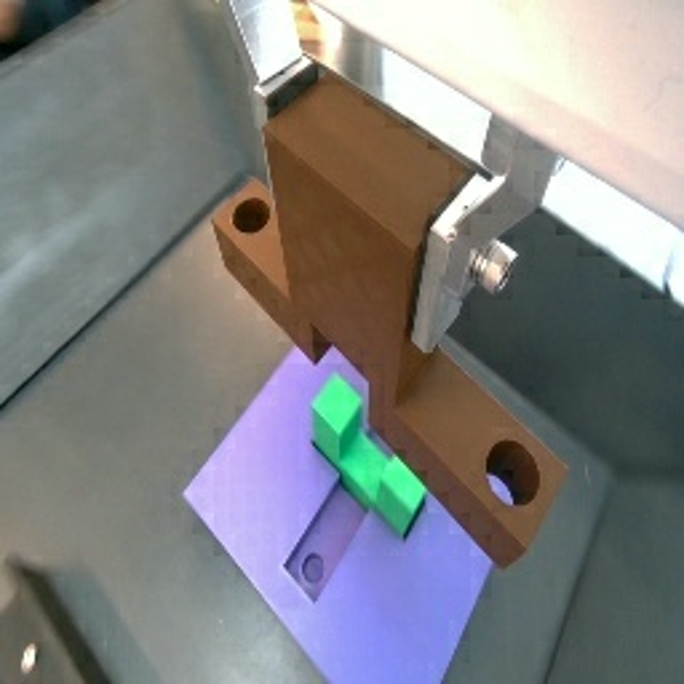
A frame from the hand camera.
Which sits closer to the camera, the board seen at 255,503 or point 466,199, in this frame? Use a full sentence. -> Looking at the board seen at 255,503 and point 466,199, the camera sits closer to point 466,199.
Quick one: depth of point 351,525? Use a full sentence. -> The distance between the camera and point 351,525 comes out to 37.0 centimetres.
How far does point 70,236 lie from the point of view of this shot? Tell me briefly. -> Point 70,236 has a depth from the camera of 47.4 centimetres.
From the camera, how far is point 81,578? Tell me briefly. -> Measured from the camera, point 81,578 is 37.9 centimetres away.
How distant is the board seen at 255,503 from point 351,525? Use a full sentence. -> The distance separating point 351,525 and the board seen at 255,503 is roughly 8.6 centimetres.
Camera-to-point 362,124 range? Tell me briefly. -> The camera is separated from point 362,124 by 13.0 centimetres.
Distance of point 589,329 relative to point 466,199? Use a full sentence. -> Measured point to point, point 466,199 and point 589,329 are 33.8 centimetres apart.
